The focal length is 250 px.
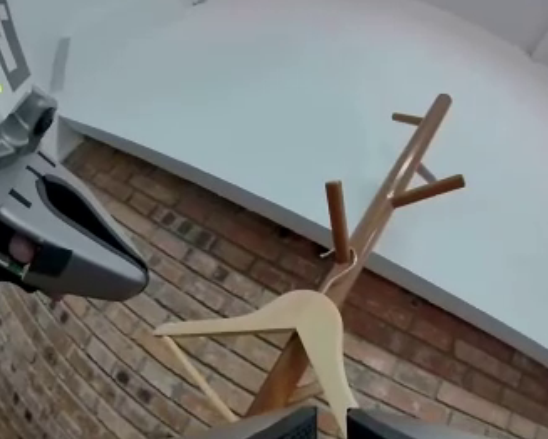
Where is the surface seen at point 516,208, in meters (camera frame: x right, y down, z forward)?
(0.580, -0.062, 0.449)

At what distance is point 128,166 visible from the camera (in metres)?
0.901

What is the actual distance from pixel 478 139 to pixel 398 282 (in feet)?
1.562

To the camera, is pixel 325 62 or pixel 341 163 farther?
pixel 325 62

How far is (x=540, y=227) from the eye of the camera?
41.6cm

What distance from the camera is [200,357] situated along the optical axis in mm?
533

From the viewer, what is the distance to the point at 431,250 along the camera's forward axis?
437 millimetres

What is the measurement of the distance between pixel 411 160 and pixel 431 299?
32.4cm

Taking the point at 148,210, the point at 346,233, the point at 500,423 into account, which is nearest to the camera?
the point at 346,233

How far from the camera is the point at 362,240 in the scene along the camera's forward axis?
281mm

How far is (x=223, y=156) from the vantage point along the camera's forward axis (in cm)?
62.2

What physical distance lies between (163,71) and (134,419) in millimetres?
1065

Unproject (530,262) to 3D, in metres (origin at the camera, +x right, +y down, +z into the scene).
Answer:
(0.570, 0.066, 0.383)

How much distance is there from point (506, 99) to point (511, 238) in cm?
60.1

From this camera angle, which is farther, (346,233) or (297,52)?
(297,52)

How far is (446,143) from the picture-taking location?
0.563m

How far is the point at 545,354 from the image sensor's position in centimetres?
30.2

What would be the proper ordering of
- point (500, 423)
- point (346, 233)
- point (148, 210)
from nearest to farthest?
1. point (346, 233)
2. point (500, 423)
3. point (148, 210)

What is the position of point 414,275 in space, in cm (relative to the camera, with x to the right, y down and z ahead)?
(27.0, 10.2, 42.9)

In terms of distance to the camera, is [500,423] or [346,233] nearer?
[346,233]

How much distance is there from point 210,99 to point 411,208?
0.625 metres

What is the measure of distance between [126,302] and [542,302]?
102.1cm

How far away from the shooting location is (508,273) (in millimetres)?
383
